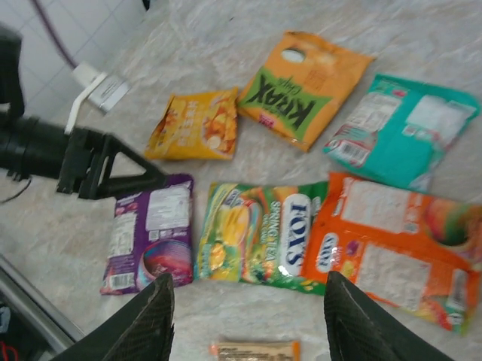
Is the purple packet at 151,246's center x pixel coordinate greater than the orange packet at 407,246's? no
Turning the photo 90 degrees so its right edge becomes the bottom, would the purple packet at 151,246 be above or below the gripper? above
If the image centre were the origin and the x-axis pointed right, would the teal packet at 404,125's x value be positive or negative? positive
